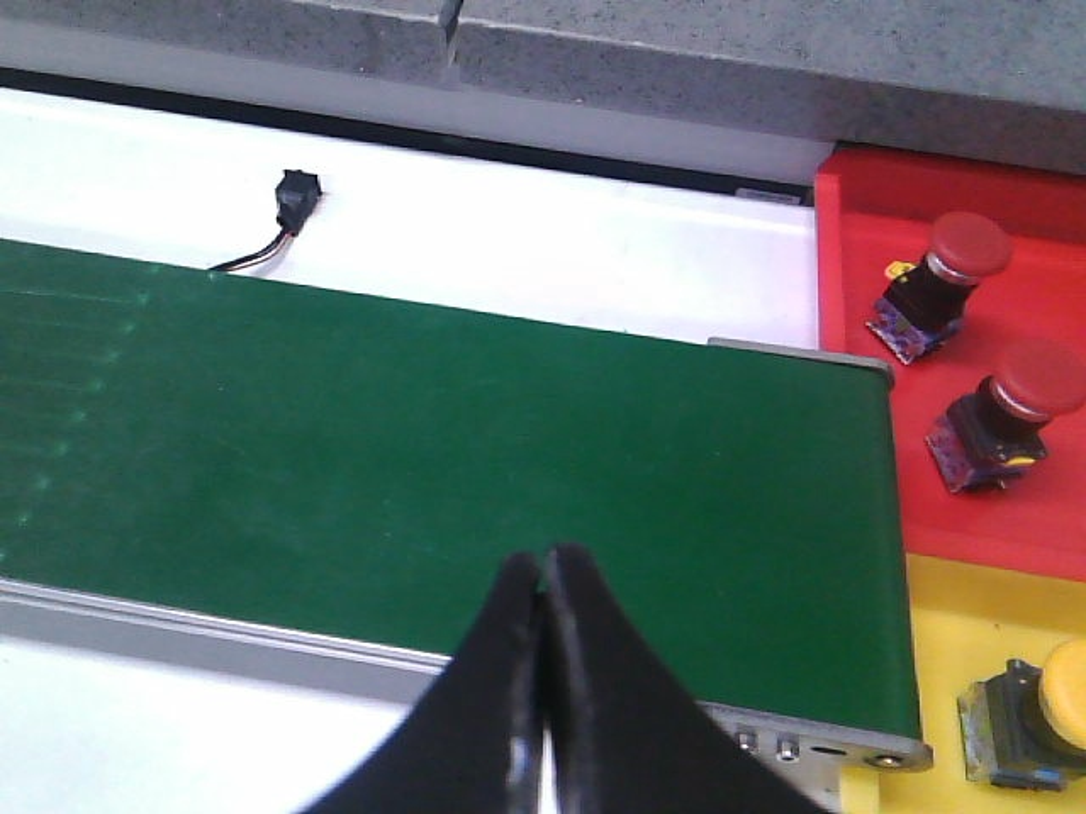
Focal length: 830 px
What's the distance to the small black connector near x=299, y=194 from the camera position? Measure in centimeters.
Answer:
It's about 48.1 cm away.
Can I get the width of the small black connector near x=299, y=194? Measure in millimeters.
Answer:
I'd say 23 mm.
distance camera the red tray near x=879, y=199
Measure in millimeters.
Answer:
Looks like 490 mm.
